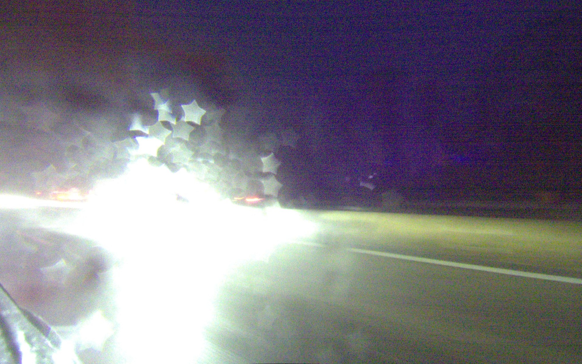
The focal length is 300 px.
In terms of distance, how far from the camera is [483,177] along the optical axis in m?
41.9

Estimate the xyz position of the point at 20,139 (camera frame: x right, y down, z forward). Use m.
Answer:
(-3.33, -0.51, 3.79)

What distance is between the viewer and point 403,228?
7010 mm

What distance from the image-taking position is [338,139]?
62050mm

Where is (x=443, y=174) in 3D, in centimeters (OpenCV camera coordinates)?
(1933, -74, 3717)

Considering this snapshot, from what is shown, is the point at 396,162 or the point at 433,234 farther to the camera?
the point at 396,162

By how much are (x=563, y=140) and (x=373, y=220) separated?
160 feet

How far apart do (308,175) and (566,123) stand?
42139mm

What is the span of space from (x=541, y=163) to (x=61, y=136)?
39.2 meters

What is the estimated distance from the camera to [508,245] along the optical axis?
18.8 feet

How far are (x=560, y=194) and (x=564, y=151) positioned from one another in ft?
54.9

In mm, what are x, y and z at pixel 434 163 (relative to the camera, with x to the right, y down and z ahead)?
(18437, -2126, 37696)

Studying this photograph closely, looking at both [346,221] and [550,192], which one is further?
[550,192]

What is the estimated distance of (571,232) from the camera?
5.22 meters

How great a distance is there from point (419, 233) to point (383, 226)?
846mm

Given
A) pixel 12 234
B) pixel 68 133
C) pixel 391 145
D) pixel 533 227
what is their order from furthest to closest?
pixel 391 145, pixel 12 234, pixel 533 227, pixel 68 133

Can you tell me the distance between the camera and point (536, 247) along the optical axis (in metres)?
5.44

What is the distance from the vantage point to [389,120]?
60651mm

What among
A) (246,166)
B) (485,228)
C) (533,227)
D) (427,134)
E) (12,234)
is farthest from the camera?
(427,134)

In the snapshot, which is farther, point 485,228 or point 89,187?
point 89,187

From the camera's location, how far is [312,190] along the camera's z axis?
2627 inches

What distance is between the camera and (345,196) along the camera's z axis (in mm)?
61450

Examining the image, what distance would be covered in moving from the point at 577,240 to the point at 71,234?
46.8 ft
